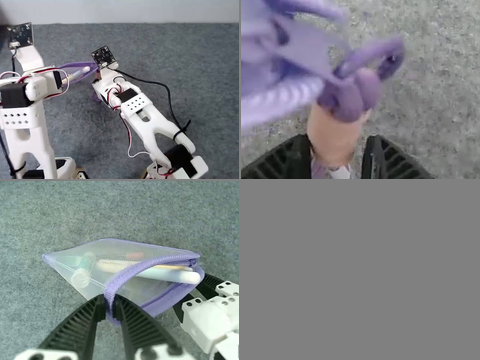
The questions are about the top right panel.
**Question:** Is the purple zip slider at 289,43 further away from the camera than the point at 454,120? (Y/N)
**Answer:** N

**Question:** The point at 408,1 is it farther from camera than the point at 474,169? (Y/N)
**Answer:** Y

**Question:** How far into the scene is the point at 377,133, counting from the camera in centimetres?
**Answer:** 21.9

